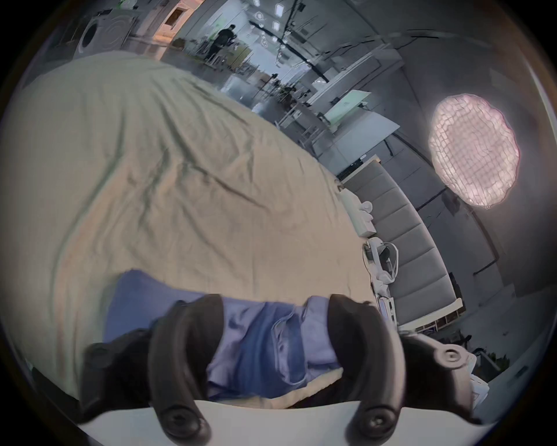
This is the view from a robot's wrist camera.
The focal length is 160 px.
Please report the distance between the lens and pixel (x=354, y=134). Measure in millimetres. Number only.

2902

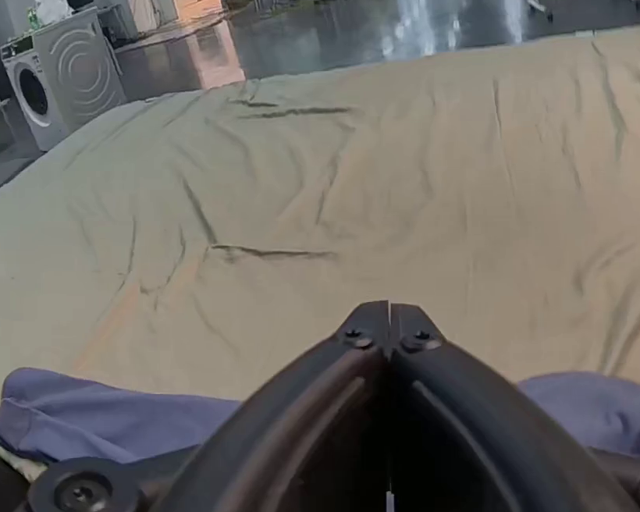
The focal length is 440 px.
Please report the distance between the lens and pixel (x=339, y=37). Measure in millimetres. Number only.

3549

